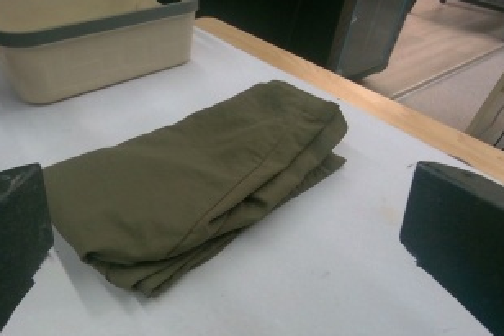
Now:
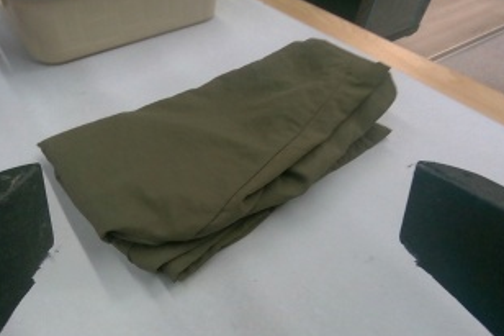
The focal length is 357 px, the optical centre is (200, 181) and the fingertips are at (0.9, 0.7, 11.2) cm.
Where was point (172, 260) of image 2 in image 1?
[146, 278]
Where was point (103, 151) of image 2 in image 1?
[85, 182]
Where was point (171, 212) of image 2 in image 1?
[144, 234]
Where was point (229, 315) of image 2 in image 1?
[198, 327]
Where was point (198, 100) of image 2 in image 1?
[173, 136]
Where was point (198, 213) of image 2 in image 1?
[169, 236]
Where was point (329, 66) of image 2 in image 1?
[287, 104]
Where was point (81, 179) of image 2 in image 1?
[64, 207]
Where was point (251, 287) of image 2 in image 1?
[218, 302]
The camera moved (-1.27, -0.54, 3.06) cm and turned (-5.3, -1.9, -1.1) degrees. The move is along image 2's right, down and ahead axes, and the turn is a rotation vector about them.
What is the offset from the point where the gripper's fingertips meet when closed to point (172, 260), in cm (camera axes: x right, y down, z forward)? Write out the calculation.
Match in image 1: (146, 278)
Lens distortion: small
Without the rotation = (146, 278) rotated by (5.3, 1.9, 1.1) degrees = (158, 242)
Disparity in y = 242 - 260 = -18 px
Pixels from centre = 242 - 181 = 61 px
Depth = (focal length * move down - pixels from centre * move ahead) / disparity = (357 * (-0.54) - 61 * 3.06) / (-18) = (-192.78 - 186.66) / (-18) = -379.44 / (-18) = 21.1 cm
Right of the camera = (x - centre x) * depth / focal length = (172 - 200) * 21.1 / 357 = -1.7 cm
Down from the camera = (y - centre y) * depth / focal length = (260 - 181) * 21.1 / 357 = 4.7 cm
Offset = (right, down, depth) - fingertips = (-1.7, 4.7, 21.1) - (0.9, 0.7, 11.2) = (-2.6, 4.0, 9.9) cm
Between the fingers? no
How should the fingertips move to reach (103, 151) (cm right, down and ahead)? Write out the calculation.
Match in image 1: (85, 182)
Lens distortion: small
Without the rotation = (85, 182) rotated by (5.3, 1.9, 1.1) degrees = (98, 147)
Disparity in x = 98 - 103 = -5 px, too small to triangulate
Depth ~ 26.7 cm
Right of the camera = (x - centre x) * depth / focal length = (103 - 200) * 26.7 / 357 = -7.3 cm
Down from the camera = (y - centre y) * depth / focal length = (151 - 181) * 26.7 / 357 = -2.2 cm
Offset = (right, down, depth) - fingertips = (-7.3, -2.2, 26.7) - (0.9, 0.7, 11.2) = (-8.2, -2.9, 15.5) cm
Between the fingers? no
